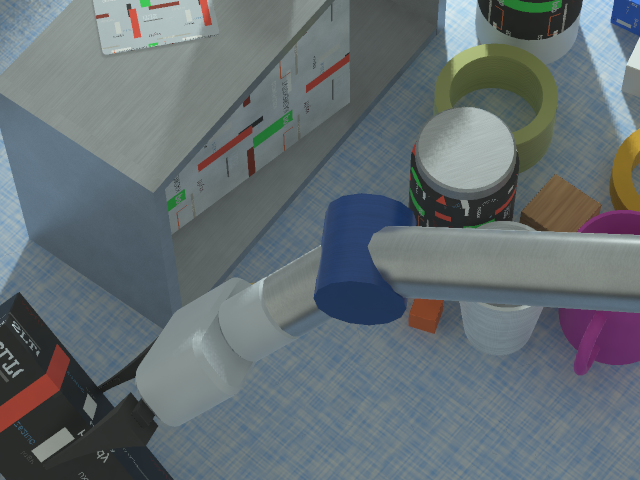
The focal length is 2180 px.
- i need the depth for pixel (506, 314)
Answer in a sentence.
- The camera is 1.62 m from pixel (506, 314).
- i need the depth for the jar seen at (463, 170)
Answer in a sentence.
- The camera is 1.62 m from the jar seen at (463, 170).
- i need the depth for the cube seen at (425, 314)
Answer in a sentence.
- The camera is 1.70 m from the cube seen at (425, 314).
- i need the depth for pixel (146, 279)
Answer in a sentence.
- The camera is 1.66 m from pixel (146, 279).
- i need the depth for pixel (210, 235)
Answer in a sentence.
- The camera is 1.75 m from pixel (210, 235).
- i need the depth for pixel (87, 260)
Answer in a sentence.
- The camera is 1.71 m from pixel (87, 260).
